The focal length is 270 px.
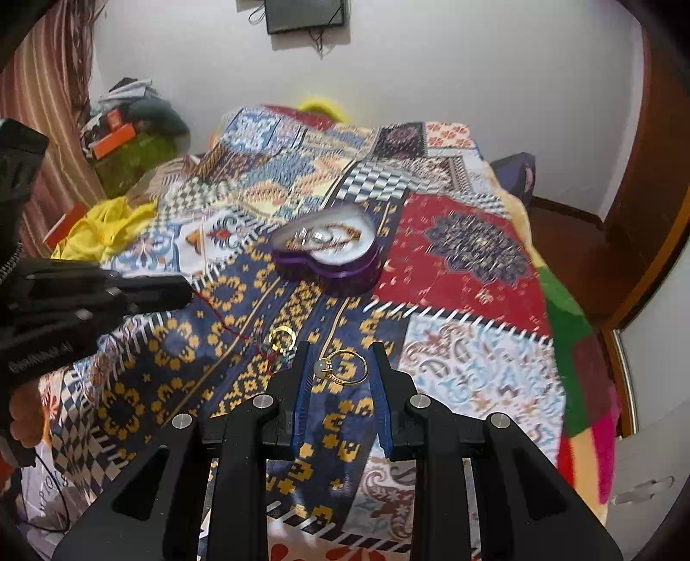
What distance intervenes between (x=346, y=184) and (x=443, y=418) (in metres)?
0.327

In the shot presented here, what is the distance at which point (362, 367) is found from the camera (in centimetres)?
16.5

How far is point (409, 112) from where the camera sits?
1149 mm

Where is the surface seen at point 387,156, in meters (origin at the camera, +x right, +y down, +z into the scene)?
(0.128, -0.323, 0.606)

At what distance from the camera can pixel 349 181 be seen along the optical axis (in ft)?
1.136

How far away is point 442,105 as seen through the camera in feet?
3.526

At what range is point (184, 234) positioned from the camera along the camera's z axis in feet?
0.862

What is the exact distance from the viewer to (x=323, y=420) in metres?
0.143

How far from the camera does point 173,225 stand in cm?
27.5

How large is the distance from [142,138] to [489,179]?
176.1 centimetres

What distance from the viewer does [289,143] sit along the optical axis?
1.883ft

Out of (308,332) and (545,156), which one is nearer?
(308,332)

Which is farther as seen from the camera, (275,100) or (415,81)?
(275,100)

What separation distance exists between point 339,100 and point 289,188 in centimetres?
117.7

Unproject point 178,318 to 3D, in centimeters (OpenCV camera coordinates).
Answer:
(-13.0, 2.7, 19.0)

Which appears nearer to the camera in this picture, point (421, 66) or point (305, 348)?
point (305, 348)

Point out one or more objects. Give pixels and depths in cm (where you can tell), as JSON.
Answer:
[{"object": "pale stone", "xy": [320, 369]}, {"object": "purple heart-shaped jewelry box", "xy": [331, 250], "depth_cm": 22.3}, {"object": "patchwork bedspread", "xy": [453, 267], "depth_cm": 21.7}, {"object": "thin red thread", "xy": [241, 332]}]

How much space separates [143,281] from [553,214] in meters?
2.042
